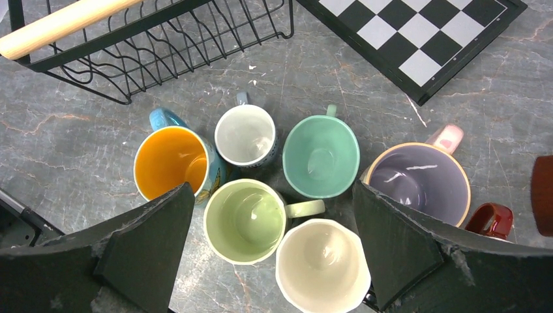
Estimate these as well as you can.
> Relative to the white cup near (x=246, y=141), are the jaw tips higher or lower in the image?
lower
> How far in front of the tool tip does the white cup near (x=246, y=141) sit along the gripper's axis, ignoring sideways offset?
152mm
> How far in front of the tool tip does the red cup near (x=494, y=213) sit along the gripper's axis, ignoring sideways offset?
46mm
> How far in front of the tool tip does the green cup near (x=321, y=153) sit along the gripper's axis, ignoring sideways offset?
158mm
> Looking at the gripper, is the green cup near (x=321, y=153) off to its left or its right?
right
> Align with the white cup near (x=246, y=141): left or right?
left
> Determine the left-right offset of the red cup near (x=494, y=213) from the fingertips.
212mm right
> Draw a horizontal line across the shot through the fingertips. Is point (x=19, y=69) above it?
yes
